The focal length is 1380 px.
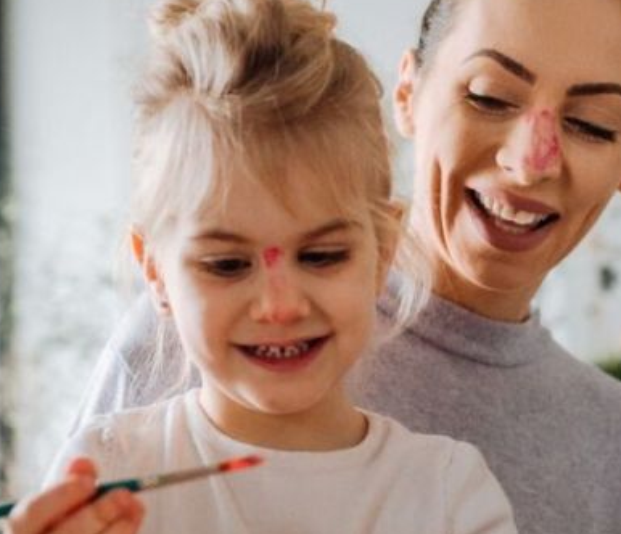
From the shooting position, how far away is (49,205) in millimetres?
4427

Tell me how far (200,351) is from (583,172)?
0.45 meters

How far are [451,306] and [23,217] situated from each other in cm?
332

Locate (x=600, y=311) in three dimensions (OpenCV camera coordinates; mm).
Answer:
(924, 141, 4419)

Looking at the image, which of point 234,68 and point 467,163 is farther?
point 467,163

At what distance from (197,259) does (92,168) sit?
3.66 meters

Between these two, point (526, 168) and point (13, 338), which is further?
point (13, 338)

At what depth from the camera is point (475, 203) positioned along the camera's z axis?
1210 millimetres

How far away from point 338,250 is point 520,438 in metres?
0.38

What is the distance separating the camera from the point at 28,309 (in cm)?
418

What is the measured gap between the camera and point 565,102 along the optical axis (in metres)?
1.16

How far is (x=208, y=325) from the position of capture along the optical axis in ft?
2.86

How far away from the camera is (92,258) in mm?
4217

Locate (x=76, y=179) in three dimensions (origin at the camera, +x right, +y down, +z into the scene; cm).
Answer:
(-76, -28, 446)

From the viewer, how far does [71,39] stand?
14.8 feet

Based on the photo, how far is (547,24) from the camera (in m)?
1.15

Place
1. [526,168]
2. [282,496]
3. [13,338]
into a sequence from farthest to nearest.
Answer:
[13,338] > [526,168] > [282,496]

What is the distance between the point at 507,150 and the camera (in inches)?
45.8

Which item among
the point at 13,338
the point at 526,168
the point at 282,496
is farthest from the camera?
the point at 13,338

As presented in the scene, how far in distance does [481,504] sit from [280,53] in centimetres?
33

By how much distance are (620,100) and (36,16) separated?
3.60m

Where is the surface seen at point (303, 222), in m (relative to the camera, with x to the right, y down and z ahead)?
(0.00, -0.03, 0.87)

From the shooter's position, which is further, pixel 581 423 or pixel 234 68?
pixel 581 423
